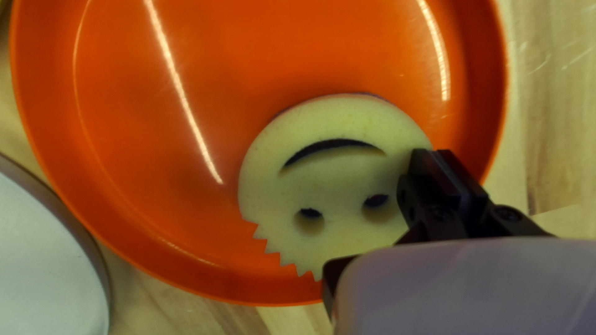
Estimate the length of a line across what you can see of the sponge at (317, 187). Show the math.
Physical size: about 9.7 cm
Edges: (249, 220), (426, 136)
Size in pixels = sqrt((426 - 249)^2 + (220 - 136)^2) = 196 px
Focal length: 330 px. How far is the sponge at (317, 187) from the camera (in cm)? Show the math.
Depth = focal length * physical size / size in pixels = 330 * 9.7 / 196 = 16.3 cm
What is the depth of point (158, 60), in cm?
17.9
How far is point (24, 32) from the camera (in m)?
0.15
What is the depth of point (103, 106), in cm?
19.0
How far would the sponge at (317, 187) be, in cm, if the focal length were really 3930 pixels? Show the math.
Depth = focal length * physical size / size in pixels = 3930 * 9.7 / 196 = 194.5 cm
